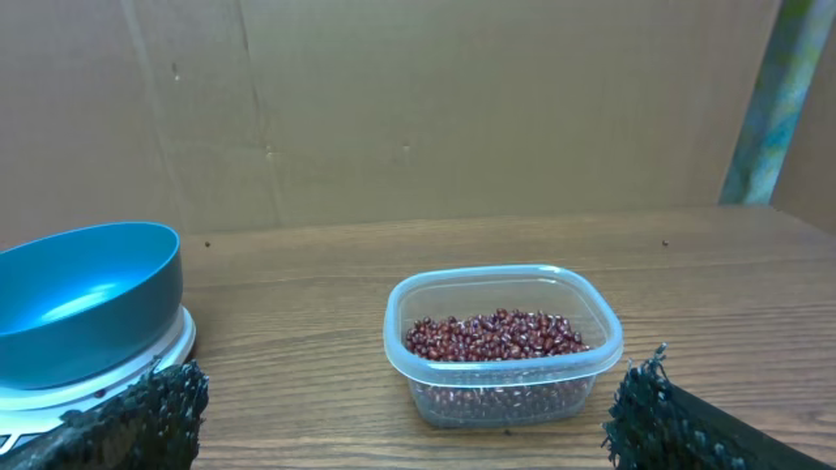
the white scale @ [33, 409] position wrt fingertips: left: 10.7 inches; down: 6.6 inches; forward: 5.8 inches
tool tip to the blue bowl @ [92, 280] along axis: 10.7 inches
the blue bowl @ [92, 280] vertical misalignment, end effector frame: down: 5.4 inches
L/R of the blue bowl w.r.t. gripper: left
